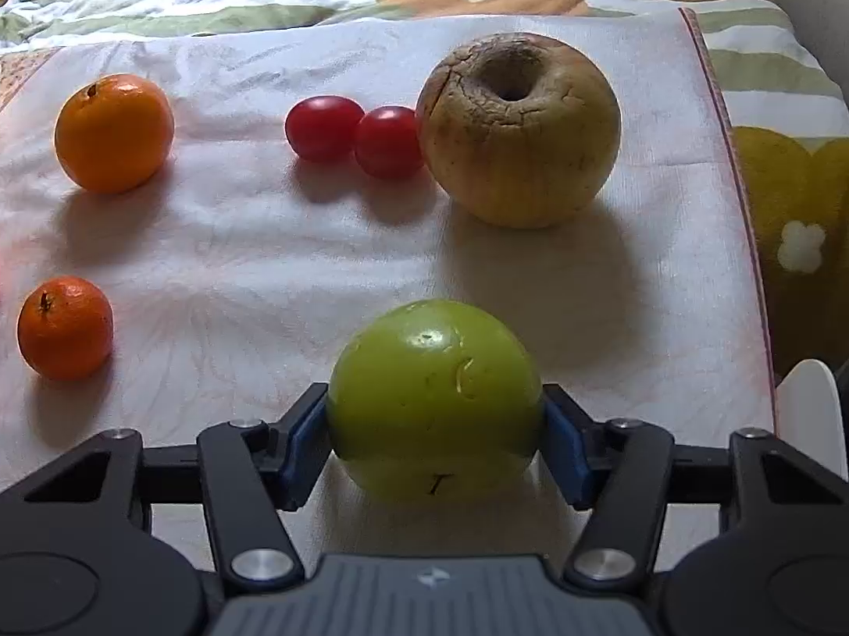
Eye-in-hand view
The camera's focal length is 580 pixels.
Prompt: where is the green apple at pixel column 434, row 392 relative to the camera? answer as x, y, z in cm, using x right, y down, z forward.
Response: (0.1, 2.6, 11.1)

